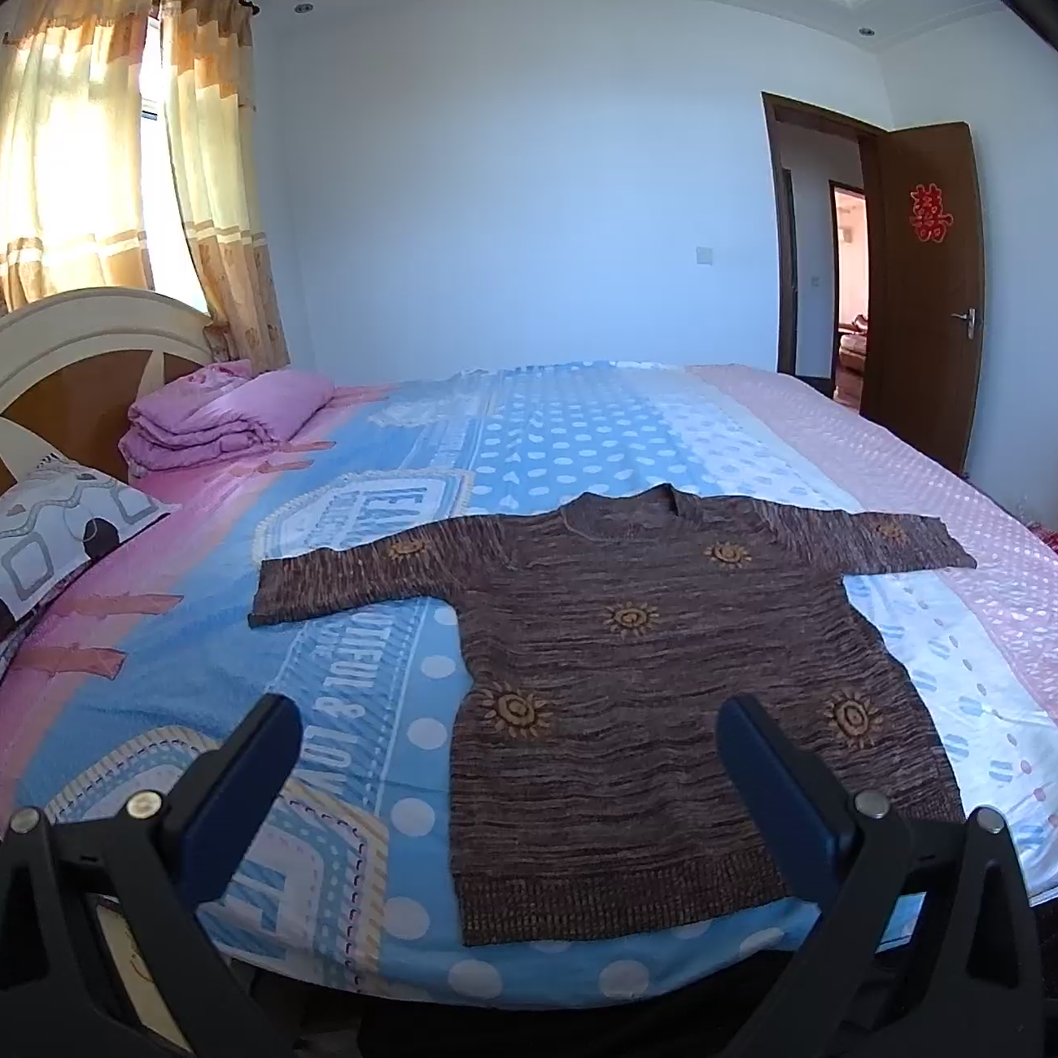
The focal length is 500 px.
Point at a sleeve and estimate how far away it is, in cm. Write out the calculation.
Pixel: (435, 560)
Opposite edges: (253, 604), (503, 548)
Apparent size = sqrt((503 - 253)**2 + (604 - 548)**2) = 256 px
True size ~ 29.7 cm
Depth = focal length * true size / apparent size = 500 * 29.7 / 256 = 58.0 cm
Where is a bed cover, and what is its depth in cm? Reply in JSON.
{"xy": [145, 662], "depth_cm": 42.4}
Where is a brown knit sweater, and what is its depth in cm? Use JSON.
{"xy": [610, 622], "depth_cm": 45.4}
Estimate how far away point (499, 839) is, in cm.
28.2
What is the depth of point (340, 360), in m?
2.392
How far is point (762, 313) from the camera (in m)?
2.137
